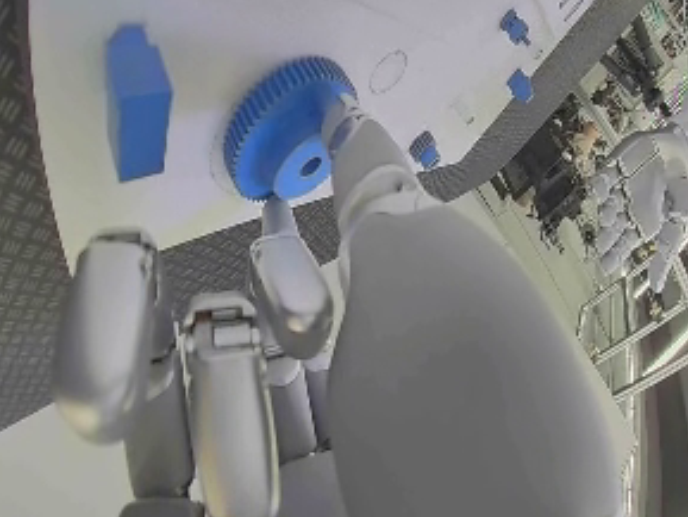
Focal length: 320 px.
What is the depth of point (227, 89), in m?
0.10
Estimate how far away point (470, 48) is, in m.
0.19
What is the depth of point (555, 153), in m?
1.62
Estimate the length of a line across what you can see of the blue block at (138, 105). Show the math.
Actual span ≈ 3.1 cm
Opposite edges: (138, 25), (138, 177)
Apparent span = 177 - 25 = 152 px
